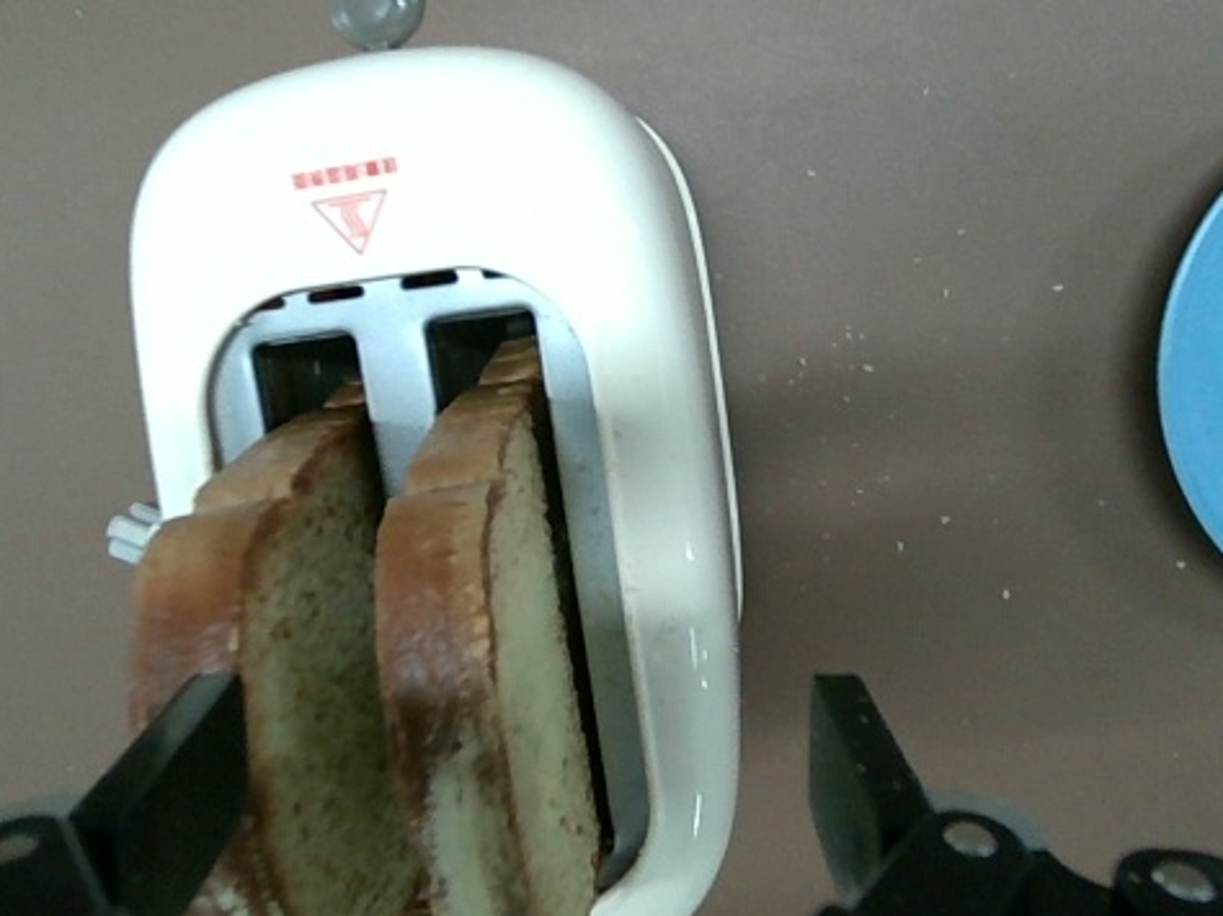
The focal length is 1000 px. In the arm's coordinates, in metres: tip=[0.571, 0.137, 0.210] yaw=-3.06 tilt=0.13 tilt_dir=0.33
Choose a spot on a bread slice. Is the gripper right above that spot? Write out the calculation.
Bread slice: at (254, 587)
Spot straight below the gripper: (535, 682)
Gap right in the picture: about -0.049 m
Gap up in the picture: about 0.016 m
Picture right, in the arm's axes = (cos(yaw), sin(yaw)) = (cos(-3.06), sin(-3.06)) = (-0.997, -0.082)
Picture up, in the arm's axes = (-sin(yaw), cos(yaw)) = (0.082, -0.997)
Move = gap right * picture right + gap up * picture up = -0.049 * (-0.997, -0.082) + 0.016 * (0.082, -0.997) = (0.050, -0.012) m
Target = tip + move = (0.571, 0.137) + (0.050, -0.012) = (0.621, 0.125) m
Distance to move = sqrt(0.050^2 + (-0.012)^2) = 0.051 m
Lined up (within 0.02 m)? 0.051 >= 0.02, so no
